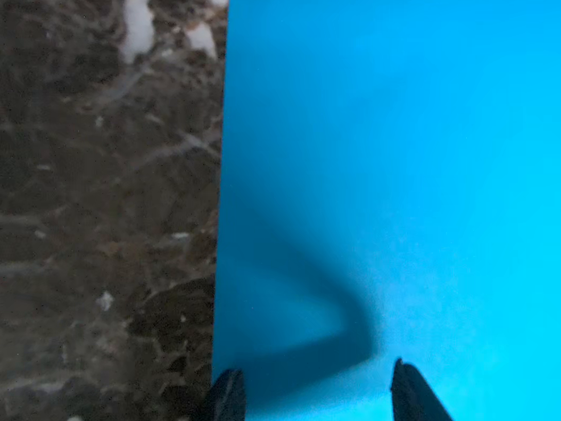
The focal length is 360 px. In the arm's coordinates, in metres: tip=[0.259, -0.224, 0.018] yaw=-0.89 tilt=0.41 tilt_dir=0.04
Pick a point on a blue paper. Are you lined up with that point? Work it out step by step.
Blue paper: pixel (526, 55)
Going straight down, the gripper lands at: (309, 370)
Gap right in the picture ≈ 0.056 m
Gap up in the picture ≈ 0.081 m
Picture right, in the arm's axes = (cos(yaw), sin(yaw)) = (cos(-0.89), sin(-0.89)) = (0.629, -0.777)
Picture up, in the arm's axes = (-sin(yaw), cos(yaw)) = (0.777, 0.629)
Move = gap right × picture right + gap up × picture up = 0.056 × (0.629, -0.777) + 0.081 × (0.777, 0.629) = (0.098, 0.007) m
New position = tip + move = (0.259, -0.224) + (0.098, 0.007) = (0.357, -0.217) m
Length of the move = √(0.098² + 0.007²) = 0.098 m
Lined up (within 0.02 m)? 0.098 ≥ 0.02, so no
